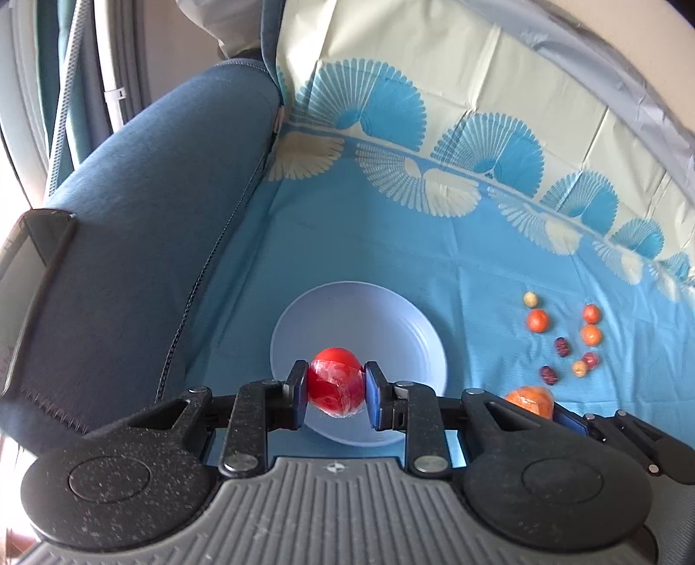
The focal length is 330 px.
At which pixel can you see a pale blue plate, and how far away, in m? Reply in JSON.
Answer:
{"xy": [382, 317], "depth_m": 0.388}

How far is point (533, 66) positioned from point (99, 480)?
0.751 meters

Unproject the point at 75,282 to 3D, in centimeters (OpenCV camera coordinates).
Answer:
(-19.7, -0.6, 18.3)

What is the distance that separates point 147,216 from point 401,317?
11.83 inches

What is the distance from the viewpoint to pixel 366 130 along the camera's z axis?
1.856ft

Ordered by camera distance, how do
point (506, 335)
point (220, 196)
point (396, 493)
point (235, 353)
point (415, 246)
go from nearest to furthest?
point (396, 493)
point (235, 353)
point (220, 196)
point (506, 335)
point (415, 246)

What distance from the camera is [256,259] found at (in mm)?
406

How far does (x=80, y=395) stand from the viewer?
160 millimetres

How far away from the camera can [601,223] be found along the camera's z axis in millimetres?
631

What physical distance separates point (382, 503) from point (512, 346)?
0.433 m

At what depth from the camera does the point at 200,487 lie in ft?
0.163

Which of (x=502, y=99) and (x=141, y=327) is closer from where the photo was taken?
(x=141, y=327)

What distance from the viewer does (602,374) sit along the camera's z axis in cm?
40.0

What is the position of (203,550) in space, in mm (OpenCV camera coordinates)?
(-21, 41, 35)

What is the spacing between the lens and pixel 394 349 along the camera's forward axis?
367 mm

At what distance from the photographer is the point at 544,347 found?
1.371ft

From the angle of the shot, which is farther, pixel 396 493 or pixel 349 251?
pixel 349 251

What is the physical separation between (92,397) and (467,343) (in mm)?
411
